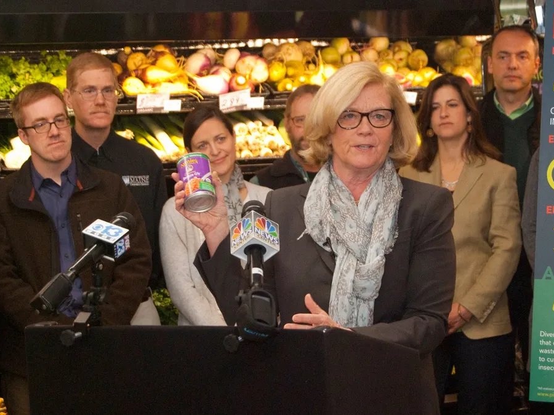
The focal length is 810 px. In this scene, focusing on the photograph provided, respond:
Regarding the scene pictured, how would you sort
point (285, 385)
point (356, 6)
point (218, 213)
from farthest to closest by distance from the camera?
point (356, 6) > point (218, 213) > point (285, 385)

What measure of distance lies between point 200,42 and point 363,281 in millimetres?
3182

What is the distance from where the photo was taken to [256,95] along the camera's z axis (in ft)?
15.8

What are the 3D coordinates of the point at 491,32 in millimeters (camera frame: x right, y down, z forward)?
(1308, -1069, 4935)

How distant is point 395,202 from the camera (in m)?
2.37

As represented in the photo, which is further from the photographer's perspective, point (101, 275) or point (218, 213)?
point (218, 213)

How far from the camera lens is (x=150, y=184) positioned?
13.5ft

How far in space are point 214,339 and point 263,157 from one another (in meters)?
3.25

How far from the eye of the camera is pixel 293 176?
14.4 ft

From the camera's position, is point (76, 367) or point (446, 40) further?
point (446, 40)

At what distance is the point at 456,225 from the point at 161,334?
92.8 inches

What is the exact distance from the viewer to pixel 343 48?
5133 millimetres

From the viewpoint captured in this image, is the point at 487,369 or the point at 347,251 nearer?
the point at 347,251

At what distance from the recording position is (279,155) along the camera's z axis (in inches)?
195

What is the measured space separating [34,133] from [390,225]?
182 centimetres

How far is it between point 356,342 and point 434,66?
389 cm

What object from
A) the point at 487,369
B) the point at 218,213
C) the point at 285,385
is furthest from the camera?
the point at 487,369

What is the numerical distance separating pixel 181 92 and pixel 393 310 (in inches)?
108

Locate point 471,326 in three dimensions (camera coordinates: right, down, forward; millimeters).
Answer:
(893, 549, 3723)

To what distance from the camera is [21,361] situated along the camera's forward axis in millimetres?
3532

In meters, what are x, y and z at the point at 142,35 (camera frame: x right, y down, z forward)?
(-0.78, -1.00, 4.71)

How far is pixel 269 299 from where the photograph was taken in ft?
5.09

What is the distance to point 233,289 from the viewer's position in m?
2.29
